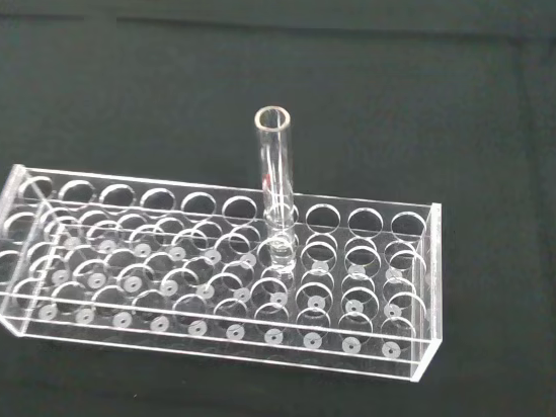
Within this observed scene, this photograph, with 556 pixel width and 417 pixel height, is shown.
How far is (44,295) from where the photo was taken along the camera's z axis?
398 mm

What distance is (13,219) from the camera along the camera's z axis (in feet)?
1.239

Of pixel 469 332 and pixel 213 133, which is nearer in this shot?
pixel 469 332

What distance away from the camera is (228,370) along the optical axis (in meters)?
0.378

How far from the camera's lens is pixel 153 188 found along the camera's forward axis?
1.426ft

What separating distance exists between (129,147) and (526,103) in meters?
0.307

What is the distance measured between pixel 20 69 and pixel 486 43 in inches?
15.18

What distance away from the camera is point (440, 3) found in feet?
1.781

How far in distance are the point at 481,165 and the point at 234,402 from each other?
243 millimetres

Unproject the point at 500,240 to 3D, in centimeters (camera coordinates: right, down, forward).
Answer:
(15.0, 2.2, 42.0)

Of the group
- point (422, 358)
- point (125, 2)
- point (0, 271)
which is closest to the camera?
point (422, 358)

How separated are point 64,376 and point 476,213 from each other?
29.0 centimetres

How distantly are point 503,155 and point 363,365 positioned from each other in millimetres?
195

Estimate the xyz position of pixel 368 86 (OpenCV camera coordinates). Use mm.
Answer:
(72, -98, 495)

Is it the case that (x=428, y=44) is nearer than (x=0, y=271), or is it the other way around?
(x=0, y=271)

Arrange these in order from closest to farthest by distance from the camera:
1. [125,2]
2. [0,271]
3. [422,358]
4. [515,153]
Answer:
[422,358] → [0,271] → [515,153] → [125,2]

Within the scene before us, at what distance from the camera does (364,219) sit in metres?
0.425

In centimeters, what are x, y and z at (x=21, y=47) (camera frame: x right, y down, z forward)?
(-21.7, -13.7, 53.0)

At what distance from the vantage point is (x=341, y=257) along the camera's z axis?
41.0 centimetres

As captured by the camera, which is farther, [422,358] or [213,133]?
[213,133]

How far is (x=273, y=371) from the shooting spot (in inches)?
14.82

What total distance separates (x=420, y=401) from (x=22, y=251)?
261 mm

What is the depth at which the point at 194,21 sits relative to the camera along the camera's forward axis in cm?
54.0
